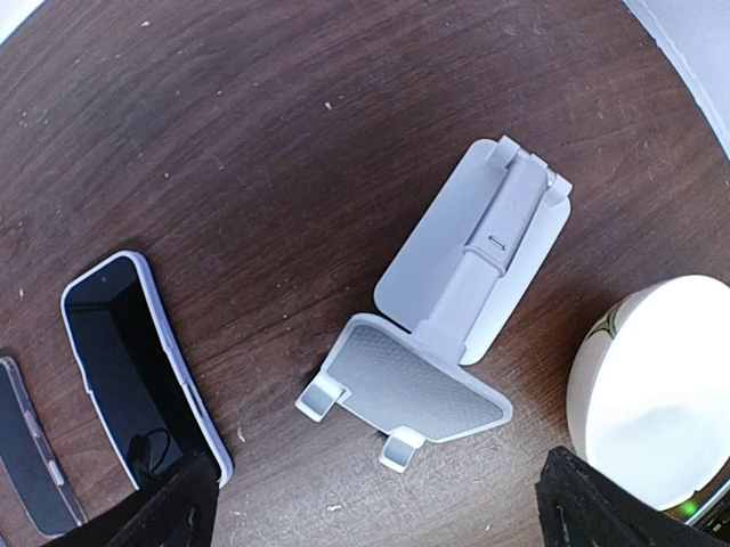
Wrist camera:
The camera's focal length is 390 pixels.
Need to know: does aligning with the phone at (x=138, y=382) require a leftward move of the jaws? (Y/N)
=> Y
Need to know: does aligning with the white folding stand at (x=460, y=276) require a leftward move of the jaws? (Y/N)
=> N
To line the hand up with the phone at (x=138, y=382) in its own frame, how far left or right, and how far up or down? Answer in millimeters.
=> Move 138 millimeters to the left and 50 millimeters down.
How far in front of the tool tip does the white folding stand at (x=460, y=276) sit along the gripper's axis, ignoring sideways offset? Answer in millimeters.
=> 79 millimeters ahead.
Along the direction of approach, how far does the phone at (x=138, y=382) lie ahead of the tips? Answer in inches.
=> About 3.5 inches, forward only.
